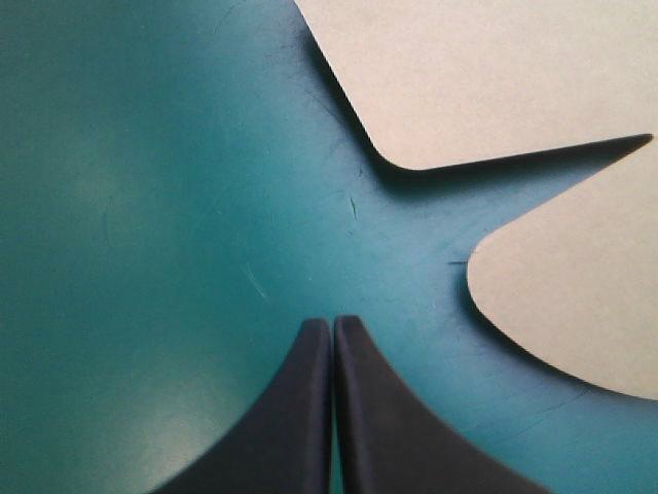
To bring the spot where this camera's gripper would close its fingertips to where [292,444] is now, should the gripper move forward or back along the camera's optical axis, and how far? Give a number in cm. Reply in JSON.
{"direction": "back", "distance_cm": 5.1}

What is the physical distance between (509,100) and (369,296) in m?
0.110

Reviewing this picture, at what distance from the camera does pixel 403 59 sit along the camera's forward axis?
244mm

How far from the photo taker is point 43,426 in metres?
0.221

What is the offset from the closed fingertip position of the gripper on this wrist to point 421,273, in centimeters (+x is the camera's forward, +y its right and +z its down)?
(9.9, 4.0, -0.9)

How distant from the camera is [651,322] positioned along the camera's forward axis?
8.05 inches

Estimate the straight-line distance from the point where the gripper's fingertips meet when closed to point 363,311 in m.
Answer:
0.099

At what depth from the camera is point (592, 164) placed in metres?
0.223

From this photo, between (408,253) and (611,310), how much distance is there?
0.083m

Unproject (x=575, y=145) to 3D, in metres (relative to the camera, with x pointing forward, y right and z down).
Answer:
(0.223, 0.109, -0.033)

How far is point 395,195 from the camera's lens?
229 mm

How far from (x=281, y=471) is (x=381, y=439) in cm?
1.5

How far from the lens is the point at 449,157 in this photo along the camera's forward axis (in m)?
0.228

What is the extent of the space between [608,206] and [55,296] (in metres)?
0.248

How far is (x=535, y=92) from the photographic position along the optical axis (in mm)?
232

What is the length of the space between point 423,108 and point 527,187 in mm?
59

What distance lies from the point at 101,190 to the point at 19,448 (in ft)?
0.384

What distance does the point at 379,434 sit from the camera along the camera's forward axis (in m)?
0.071

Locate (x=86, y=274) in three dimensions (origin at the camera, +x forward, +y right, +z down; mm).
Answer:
(236, -110, 24)

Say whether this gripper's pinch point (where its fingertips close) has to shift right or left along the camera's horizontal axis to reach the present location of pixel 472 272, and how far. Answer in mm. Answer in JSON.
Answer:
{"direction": "right", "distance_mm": 61}

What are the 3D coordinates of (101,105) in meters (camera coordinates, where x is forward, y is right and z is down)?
(0.258, -0.112, -0.059)

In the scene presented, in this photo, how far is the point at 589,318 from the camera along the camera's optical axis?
207mm
